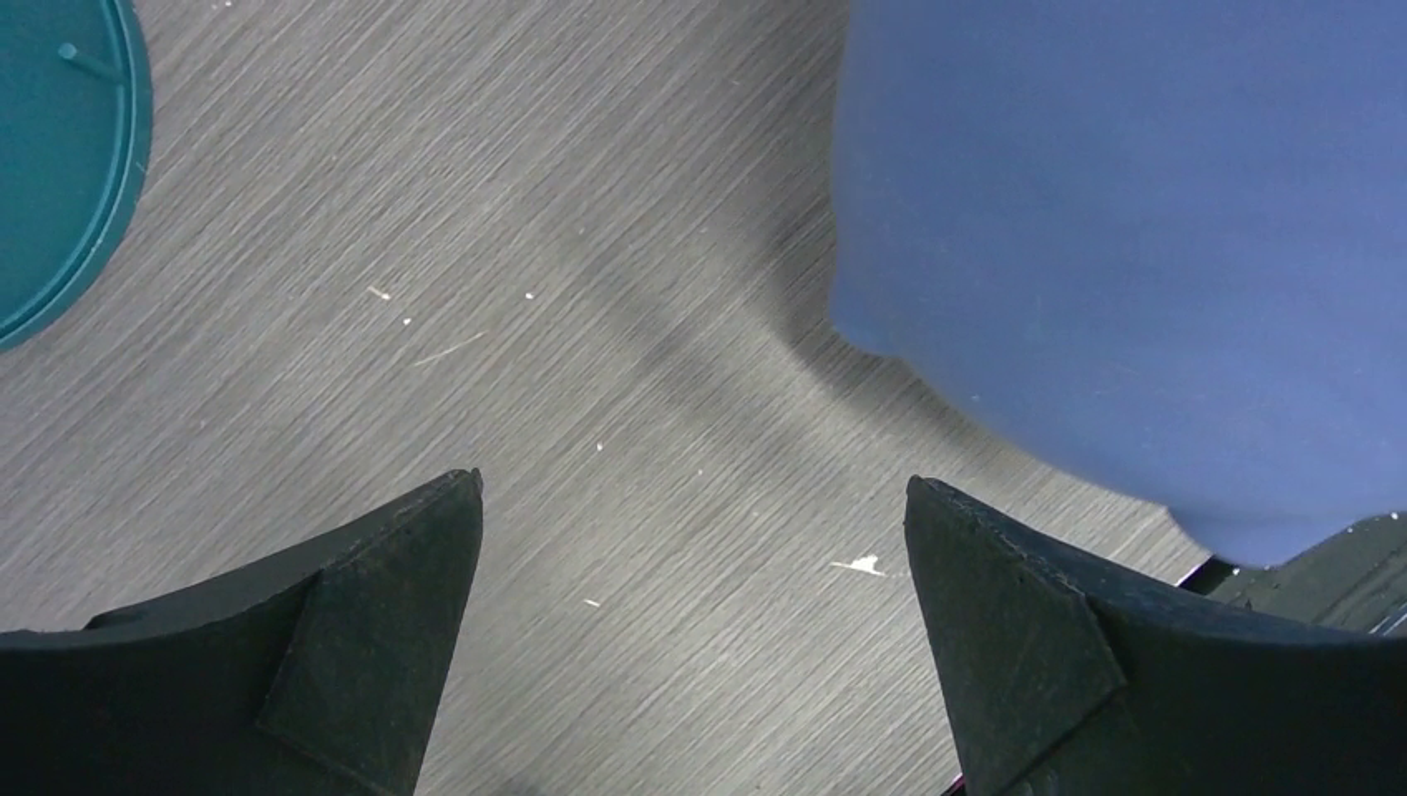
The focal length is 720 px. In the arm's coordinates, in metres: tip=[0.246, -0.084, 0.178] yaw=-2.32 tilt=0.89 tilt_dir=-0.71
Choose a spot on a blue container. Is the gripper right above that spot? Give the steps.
Blue container: at (1120, 166)
Spot straight below the gripper: (713, 448)
Offset right in the picture ≈ 0.078 m
Offset up in the picture ≈ 0.060 m
Picture right, in the arm's axes = (cos(yaw), sin(yaw)) = (cos(-2.32), sin(-2.32)) = (-0.681, -0.732)
Picture up, in the arm's axes = (-sin(yaw), cos(yaw)) = (0.732, -0.681)
Move = offset right · picture right + offset up · picture up = 0.078 · (-0.681, -0.732) + 0.060 · (0.732, -0.681) = (-0.009, -0.098) m
New position = tip + move = (0.246, -0.084) + (-0.009, -0.098) = (0.237, -0.182) m
Distance to move = √((-0.009)² + (-0.098)²) = 0.098 m
Lined up (within 0.02 m)? 0.098 ≥ 0.02, so no
